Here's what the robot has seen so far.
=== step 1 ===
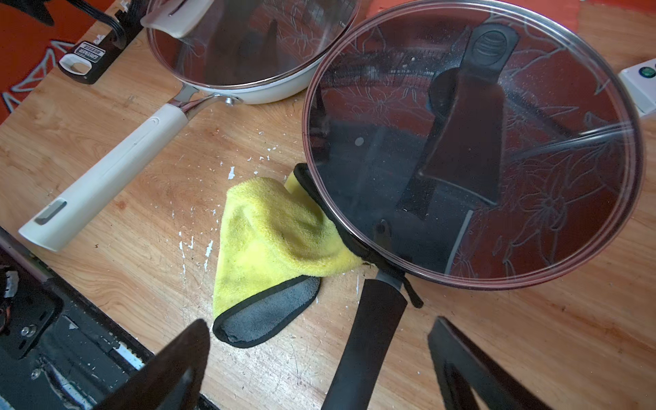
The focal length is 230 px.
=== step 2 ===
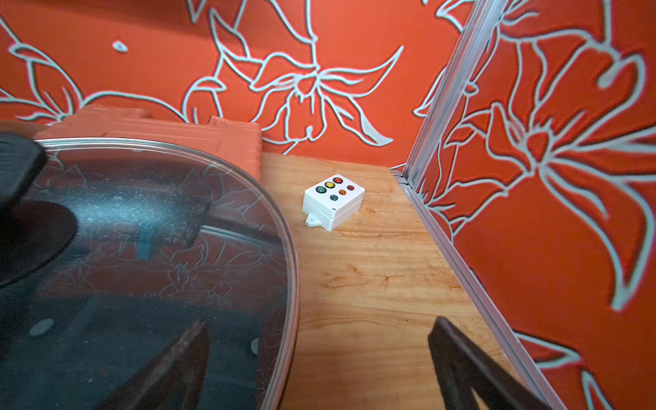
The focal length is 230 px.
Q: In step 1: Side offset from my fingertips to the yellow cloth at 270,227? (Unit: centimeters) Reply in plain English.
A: With respect to the gripper tips, the lateral displacement of the yellow cloth at 270,227 is 5.1 centimeters to the left.
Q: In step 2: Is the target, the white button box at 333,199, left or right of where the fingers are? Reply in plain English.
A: Measured against the claw, the white button box at 333,199 lies right.
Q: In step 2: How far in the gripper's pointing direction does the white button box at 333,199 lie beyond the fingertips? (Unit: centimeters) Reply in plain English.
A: Along the tool axis, the white button box at 333,199 sits beyond the tool tip by 22.8 centimeters.
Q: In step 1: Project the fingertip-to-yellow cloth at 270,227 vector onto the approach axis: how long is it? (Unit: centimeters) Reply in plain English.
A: The fingertips would draw even with the yellow cloth at 270,227 after a forward move of 12.2 centimeters.
